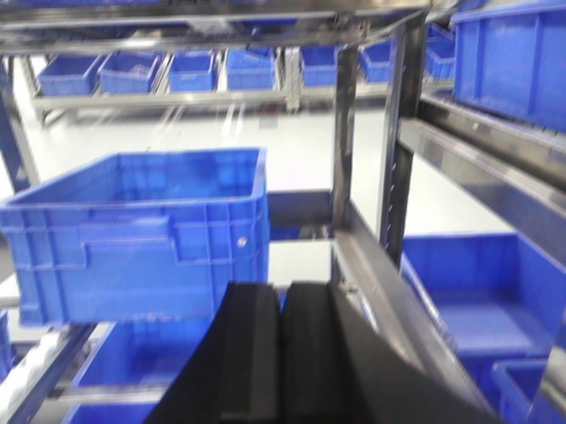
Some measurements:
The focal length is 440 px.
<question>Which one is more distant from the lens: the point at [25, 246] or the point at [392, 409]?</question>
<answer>Probably the point at [25, 246].</answer>
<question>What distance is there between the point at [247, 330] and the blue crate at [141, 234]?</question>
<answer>They're about 45.3cm apart.</answer>
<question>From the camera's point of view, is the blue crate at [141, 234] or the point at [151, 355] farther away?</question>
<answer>My answer is the point at [151, 355].</answer>
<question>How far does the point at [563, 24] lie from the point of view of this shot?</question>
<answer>The depth is 58.2cm.</answer>
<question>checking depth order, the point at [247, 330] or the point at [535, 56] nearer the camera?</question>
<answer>The point at [247, 330].</answer>
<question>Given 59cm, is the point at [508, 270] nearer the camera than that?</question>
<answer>No.</answer>
